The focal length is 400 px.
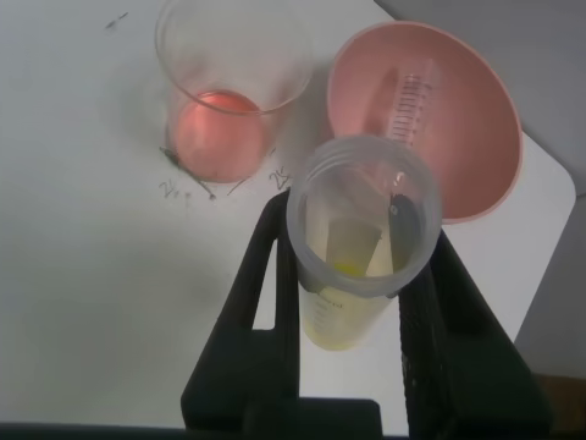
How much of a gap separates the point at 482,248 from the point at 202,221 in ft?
0.77

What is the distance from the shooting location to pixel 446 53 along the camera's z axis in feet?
0.97

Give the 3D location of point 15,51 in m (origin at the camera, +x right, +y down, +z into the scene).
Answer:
(-0.191, -0.116, 0.282)

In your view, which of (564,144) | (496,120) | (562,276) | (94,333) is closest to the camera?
(94,333)

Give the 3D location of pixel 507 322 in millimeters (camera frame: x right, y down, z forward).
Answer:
(180, 86, 321)

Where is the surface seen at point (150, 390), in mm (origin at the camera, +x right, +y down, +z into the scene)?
(-87, 105, 246)

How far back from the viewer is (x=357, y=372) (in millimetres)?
280

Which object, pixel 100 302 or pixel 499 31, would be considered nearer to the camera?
pixel 100 302

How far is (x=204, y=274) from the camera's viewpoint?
10.73 inches

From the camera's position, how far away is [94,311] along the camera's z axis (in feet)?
0.82

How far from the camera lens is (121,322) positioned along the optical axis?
9.94 inches

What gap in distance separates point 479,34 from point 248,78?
20.7 cm

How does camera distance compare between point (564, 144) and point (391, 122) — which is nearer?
point (391, 122)

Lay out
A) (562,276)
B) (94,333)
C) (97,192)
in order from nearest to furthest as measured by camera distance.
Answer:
(94,333), (97,192), (562,276)

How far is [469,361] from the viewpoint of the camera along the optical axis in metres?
0.07

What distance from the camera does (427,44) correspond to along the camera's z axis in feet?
0.97

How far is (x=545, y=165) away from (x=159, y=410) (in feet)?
1.30

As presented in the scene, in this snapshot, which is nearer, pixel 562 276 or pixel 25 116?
pixel 25 116

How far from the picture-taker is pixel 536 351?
72.1 cm

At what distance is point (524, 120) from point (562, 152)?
0.05 metres

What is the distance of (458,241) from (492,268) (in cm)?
3.9

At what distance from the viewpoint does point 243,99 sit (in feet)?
1.03

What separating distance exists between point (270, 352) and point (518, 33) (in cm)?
35.8
